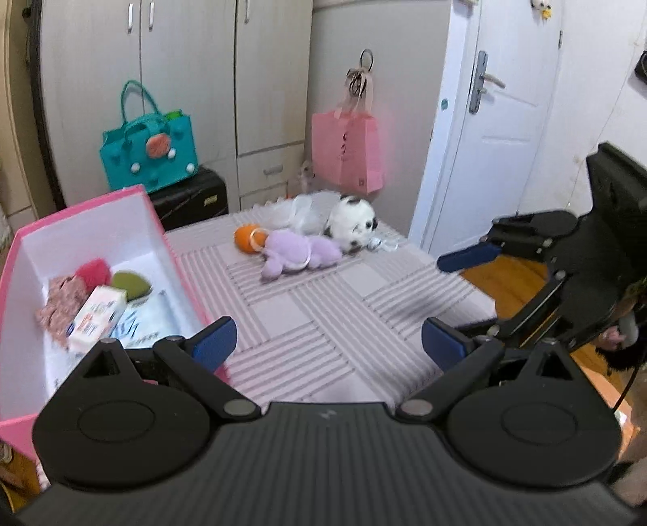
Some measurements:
* **est. distance the orange soft toy at pixel (243, 234) to the white plush at pixel (351, 223) (cm):** 15.2
* **viewer distance to the white plush at pixel (351, 223) (cm):** 41.5
* **the white plush at pixel (351, 223) width estimate (cm):** 6.8
* **measured depth of the purple plush at pixel (288, 251) (cm):** 38.6
* **depth reading for the orange soft toy at pixel (243, 234) (cm):** 41.6
